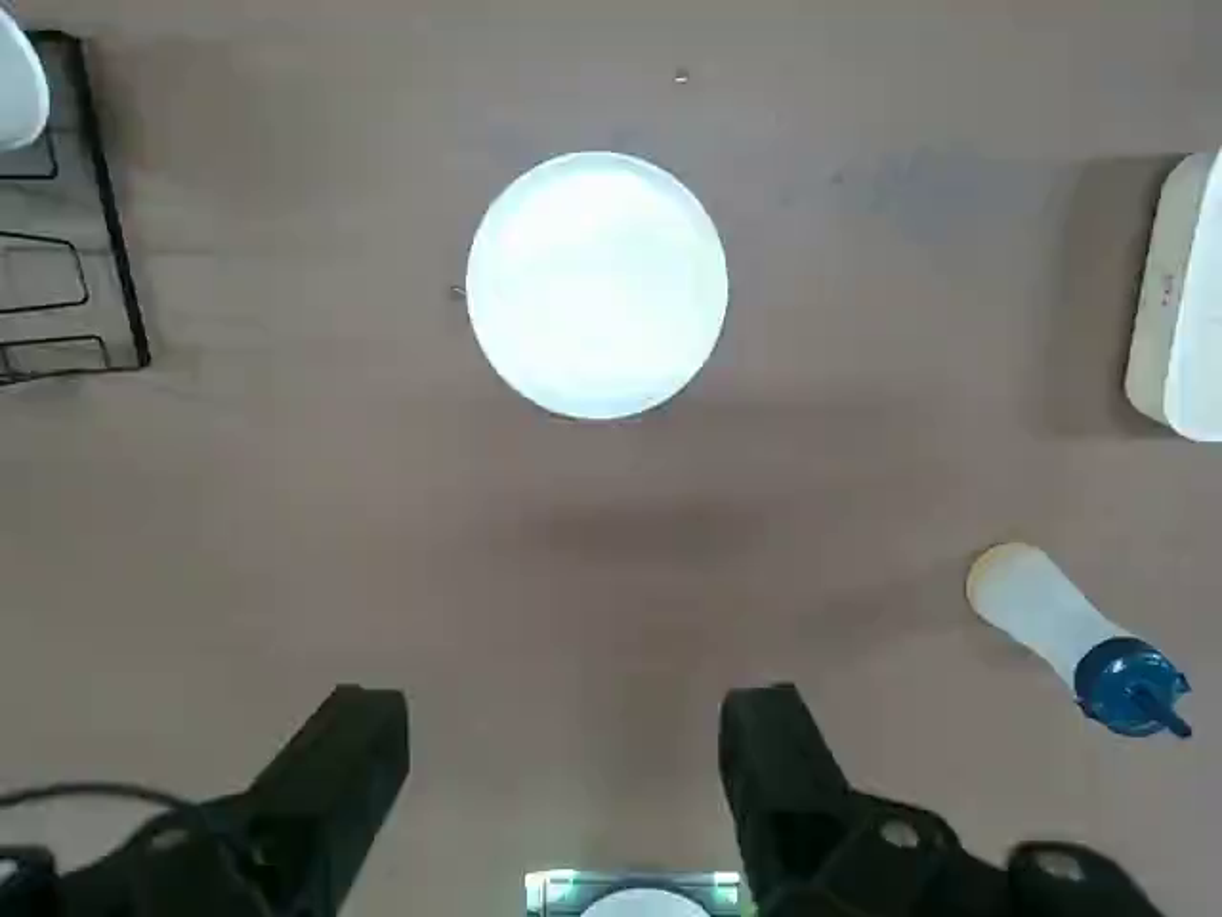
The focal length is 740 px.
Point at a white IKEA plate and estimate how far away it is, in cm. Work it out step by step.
Pixel: (596, 283)
Endpoints: (597, 151), (597, 419)
Apparent size = 419 - 151 = 268 px
Physical size ~ 18.5 cm
Depth = focal length * physical size / apparent size = 740 * 18.5 / 268 = 51.1 cm
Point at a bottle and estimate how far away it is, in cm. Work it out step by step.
Pixel: (1053, 618)
Endpoints: (976, 558), (1185, 737)
Apparent size = sqrt((1185 - 976)**2 + (737 - 558)**2) = 275 px
Physical size ~ 18.4 cm
Depth = focal length * physical size / apparent size = 740 * 18.4 / 275 = 49.5 cm
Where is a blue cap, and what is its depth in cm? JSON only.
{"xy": [1131, 686], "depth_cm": 43.8}
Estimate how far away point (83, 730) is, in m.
0.647
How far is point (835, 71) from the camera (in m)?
0.498
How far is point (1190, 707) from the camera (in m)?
0.622
